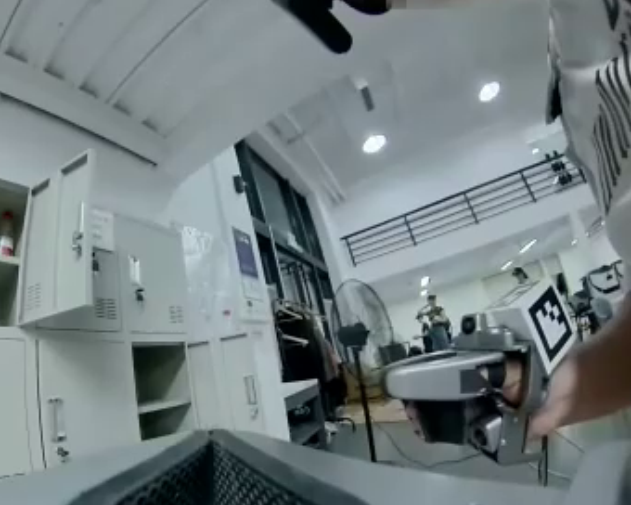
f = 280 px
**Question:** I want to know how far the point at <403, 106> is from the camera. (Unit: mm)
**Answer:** Close to 5536 millimetres.

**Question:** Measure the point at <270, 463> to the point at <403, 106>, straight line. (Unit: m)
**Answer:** It comes to 6.43 metres.

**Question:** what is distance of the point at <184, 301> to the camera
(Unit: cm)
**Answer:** I'd say 96 centimetres.

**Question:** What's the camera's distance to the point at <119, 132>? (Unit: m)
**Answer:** It's about 1.40 metres away.

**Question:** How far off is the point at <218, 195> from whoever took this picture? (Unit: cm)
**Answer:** The point at <218, 195> sits about 240 centimetres away.

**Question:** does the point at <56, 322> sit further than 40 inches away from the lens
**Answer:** no

